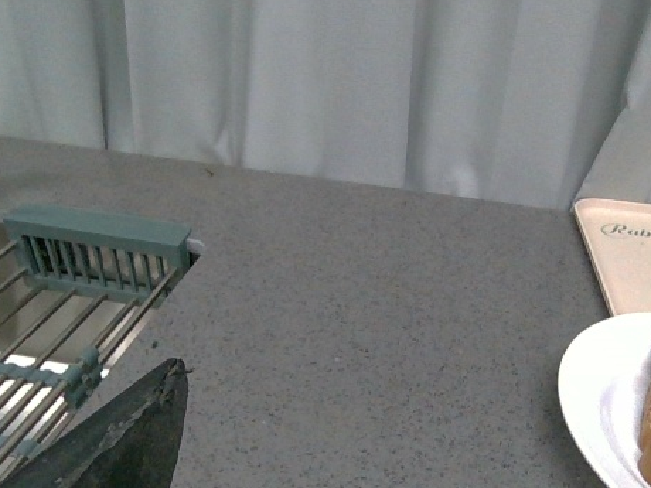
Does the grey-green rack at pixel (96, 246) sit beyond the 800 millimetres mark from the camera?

no

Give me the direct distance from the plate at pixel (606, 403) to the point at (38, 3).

~712 millimetres

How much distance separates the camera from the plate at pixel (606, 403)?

Maybe 374 millimetres.

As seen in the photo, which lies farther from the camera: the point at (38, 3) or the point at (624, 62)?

the point at (38, 3)

